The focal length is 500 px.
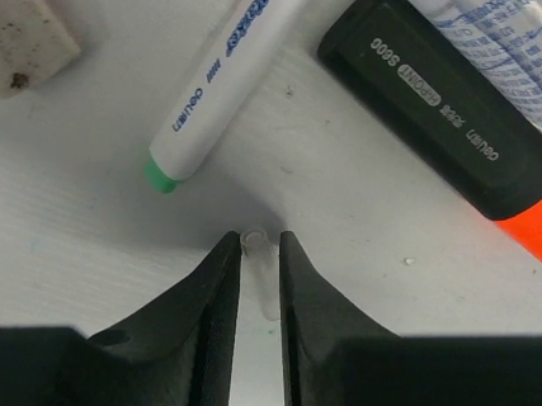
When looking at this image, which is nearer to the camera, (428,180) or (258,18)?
(258,18)

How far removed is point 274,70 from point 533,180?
0.248 ft

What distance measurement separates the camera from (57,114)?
0.394ft

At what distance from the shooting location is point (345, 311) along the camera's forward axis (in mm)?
89

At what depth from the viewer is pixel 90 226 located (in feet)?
0.463

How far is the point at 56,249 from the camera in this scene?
0.145 metres

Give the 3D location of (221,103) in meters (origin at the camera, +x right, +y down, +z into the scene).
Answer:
(-0.011, -0.023, 0.113)

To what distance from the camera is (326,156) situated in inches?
5.37

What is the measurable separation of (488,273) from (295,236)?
78 mm

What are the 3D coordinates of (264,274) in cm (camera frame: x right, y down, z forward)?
(-0.2, 2.3, 16.1)

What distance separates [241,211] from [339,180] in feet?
0.097

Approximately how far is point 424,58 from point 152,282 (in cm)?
10.3

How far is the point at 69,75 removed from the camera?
0.376 ft

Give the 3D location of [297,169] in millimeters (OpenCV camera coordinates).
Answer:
(7, -9, 138)

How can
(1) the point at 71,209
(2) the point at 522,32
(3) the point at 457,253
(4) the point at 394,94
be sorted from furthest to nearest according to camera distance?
1. (3) the point at 457,253
2. (1) the point at 71,209
3. (4) the point at 394,94
4. (2) the point at 522,32

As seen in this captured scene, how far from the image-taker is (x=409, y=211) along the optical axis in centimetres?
15.2

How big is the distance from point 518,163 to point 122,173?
0.343ft

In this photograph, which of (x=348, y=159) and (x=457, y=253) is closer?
(x=348, y=159)

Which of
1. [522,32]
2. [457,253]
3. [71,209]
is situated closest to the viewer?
[522,32]

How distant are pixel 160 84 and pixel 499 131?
0.085 metres

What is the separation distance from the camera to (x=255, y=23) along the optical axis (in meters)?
0.104

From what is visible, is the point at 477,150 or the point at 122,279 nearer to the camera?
the point at 477,150

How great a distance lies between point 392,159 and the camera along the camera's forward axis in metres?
0.139
